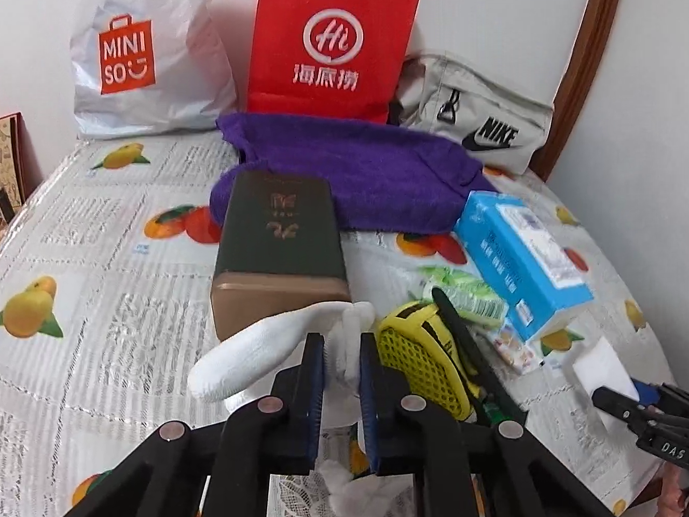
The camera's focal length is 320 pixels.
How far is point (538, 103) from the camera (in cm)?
48.6
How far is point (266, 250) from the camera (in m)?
0.18
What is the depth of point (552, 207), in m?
0.51
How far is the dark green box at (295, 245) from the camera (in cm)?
20.2
